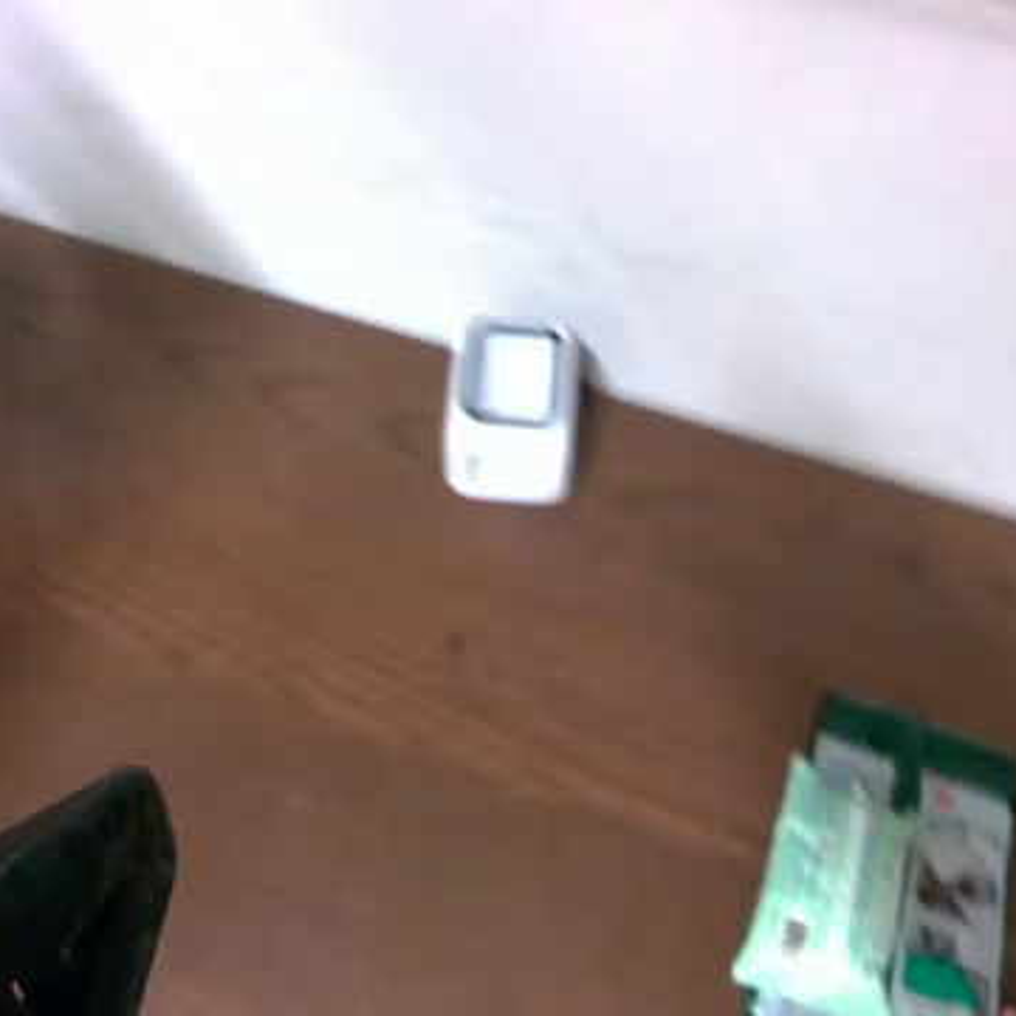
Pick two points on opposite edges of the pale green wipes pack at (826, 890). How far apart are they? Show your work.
True span ≈ 7.5 cm
Edges: (766, 873), (896, 910)
Span in the image = √((896 − 766)² + (910 − 873)²) = 135 px
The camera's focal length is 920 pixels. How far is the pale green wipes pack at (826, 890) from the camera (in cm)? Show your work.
Distance from the camera = focal length × true span / span in the image = 920 × 7.5 / 135 = 51.1 cm
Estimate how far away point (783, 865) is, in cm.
53.4
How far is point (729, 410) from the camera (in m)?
0.768
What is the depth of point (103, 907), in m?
0.085
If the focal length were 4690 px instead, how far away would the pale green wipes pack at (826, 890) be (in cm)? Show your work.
Distance from the camera = focal length × true span / span in the image = 4690 × 7.5 / 135 = 260.6 cm
